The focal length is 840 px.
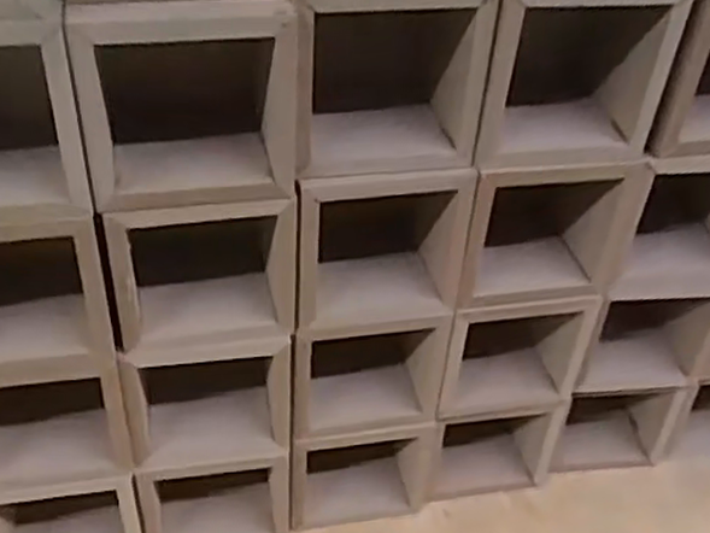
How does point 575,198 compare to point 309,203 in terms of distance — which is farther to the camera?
point 575,198

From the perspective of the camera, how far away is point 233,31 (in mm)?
230

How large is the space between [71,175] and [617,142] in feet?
0.590

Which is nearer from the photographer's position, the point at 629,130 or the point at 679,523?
the point at 629,130

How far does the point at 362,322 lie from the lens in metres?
0.316

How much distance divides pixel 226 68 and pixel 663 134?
15.1cm

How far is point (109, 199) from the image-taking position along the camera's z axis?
0.254 meters

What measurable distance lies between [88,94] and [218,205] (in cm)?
5.4

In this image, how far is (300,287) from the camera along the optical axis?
0.296m

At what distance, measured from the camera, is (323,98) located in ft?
0.955

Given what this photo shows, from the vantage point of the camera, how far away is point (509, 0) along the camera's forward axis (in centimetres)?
24.9

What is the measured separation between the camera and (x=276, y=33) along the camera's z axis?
232 millimetres

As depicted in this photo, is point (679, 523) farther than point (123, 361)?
Yes

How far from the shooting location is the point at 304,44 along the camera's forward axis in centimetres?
24.5

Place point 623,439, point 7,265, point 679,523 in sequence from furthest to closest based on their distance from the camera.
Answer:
point 623,439
point 679,523
point 7,265

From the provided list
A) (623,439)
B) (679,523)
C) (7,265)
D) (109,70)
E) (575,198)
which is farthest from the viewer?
(623,439)

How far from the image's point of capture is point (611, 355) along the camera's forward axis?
40.9 cm

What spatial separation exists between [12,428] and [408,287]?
17.1 cm

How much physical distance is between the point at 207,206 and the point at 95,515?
0.180 meters

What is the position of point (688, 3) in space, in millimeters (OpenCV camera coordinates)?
(102, -80, 259)

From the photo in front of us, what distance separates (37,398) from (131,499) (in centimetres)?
5.6

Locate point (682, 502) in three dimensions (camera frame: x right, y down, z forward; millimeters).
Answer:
(156, 112, 400)

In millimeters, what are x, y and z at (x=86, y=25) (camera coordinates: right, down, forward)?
(-70, -63, 221)
